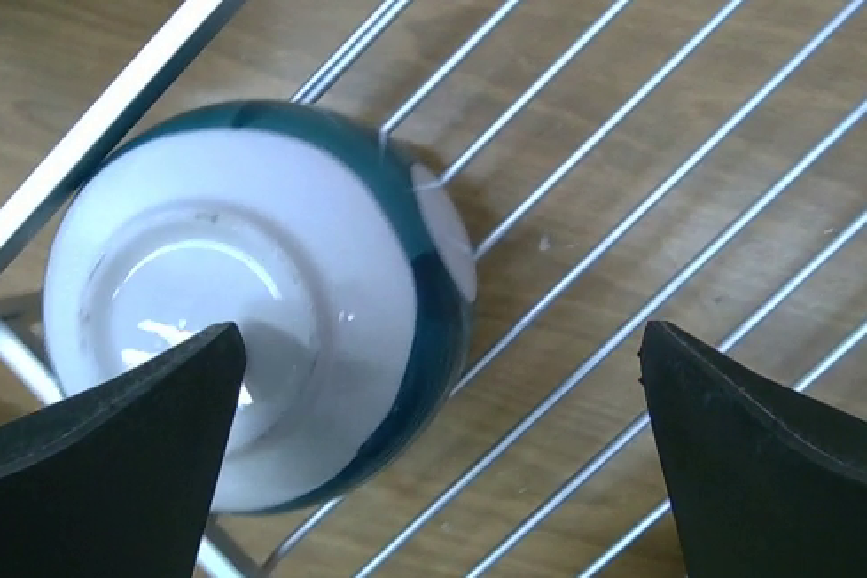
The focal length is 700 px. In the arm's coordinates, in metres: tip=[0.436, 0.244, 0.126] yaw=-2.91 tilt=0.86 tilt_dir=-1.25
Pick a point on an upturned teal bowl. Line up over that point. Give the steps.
Upturned teal bowl: at (259, 298)
Where the gripper would land: (452, 327)
Offset right in the image ≈ -0.038 m
Offset up in the image ≈ 0.009 m
Image right, in the arm's axes = (cos(yaw), sin(yaw)) = (cos(-2.91), sin(-2.91)) = (-0.973, -0.230)
Image up, in the arm's axes = (-sin(yaw), cos(yaw)) = (0.230, -0.973)
Move = offset right × image right + offset up × image up = -0.038 × (-0.973, -0.230) + 0.009 × (0.230, -0.973) = (0.039, 0.000) m
New position = tip + move = (0.436, 0.244) + (0.039, 0.000) = (0.475, 0.244) m
Length of the move = √(0.039² + 0.000²) = 0.039 m
Lined up before moving (within 0.02 m)? 0.039 ≥ 0.02, so no
